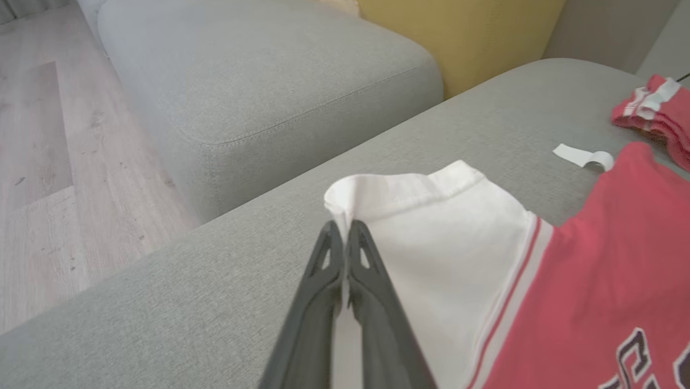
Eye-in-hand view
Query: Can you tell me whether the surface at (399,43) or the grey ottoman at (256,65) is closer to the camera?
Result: grey ottoman at (256,65)
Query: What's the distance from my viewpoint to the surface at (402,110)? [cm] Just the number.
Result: 61.2
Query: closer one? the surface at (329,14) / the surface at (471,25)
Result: surface at (471,25)
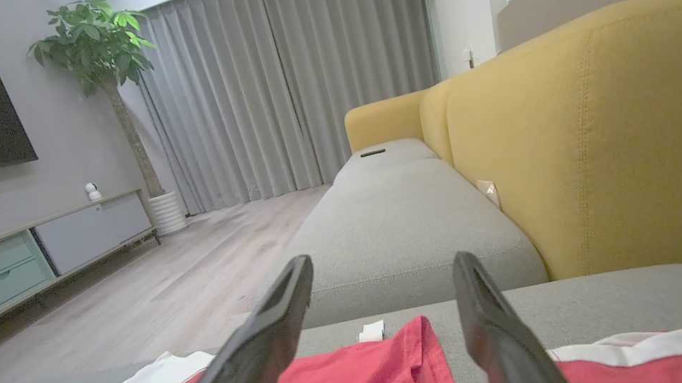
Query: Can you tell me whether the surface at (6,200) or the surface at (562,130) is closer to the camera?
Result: surface at (562,130)
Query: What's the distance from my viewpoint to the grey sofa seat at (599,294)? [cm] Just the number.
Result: 34.1
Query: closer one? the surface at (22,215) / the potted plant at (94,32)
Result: surface at (22,215)
